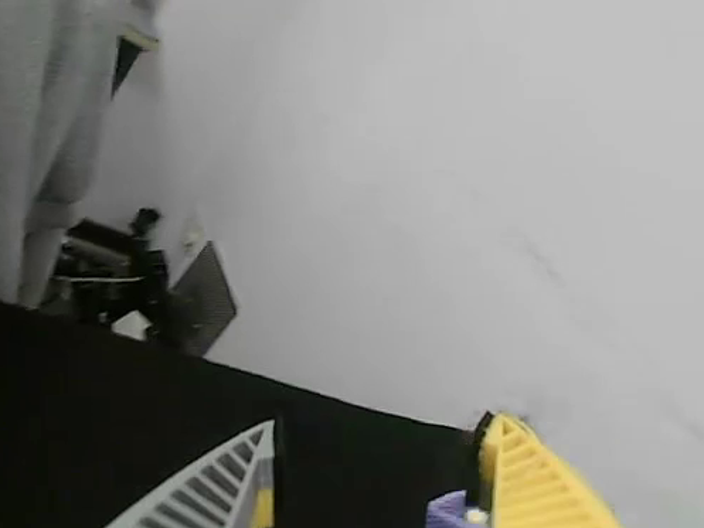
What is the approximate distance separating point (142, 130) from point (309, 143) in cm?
54.4

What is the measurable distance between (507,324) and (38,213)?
1.902ft

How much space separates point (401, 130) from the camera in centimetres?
103.8

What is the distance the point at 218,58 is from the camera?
142.6cm

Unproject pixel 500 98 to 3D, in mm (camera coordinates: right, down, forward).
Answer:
(210, -234, 917)

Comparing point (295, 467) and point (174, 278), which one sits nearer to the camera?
point (295, 467)

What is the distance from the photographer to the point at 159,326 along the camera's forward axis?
129.9 cm

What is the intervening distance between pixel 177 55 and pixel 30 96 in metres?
1.047

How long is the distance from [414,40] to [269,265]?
1.536 feet

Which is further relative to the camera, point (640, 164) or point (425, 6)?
point (425, 6)

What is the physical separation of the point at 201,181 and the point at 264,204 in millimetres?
256

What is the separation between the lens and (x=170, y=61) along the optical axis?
1453 mm

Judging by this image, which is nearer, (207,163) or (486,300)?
(486,300)

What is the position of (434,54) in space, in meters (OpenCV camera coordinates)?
(0.130, -0.334, 1.029)

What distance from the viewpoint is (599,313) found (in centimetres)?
74.3

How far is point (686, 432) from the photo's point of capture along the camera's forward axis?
25.65 inches

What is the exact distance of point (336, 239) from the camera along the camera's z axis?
42.65 inches

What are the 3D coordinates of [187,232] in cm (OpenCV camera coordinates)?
(-36.6, -6.9, 142.2)

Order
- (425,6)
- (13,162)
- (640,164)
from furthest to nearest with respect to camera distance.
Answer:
1. (425,6)
2. (640,164)
3. (13,162)

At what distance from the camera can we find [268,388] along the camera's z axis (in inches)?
23.91

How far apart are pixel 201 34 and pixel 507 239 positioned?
3.005ft

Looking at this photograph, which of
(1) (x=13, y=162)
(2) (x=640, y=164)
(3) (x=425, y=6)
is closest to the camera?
(1) (x=13, y=162)

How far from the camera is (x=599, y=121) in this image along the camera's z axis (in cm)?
80.0
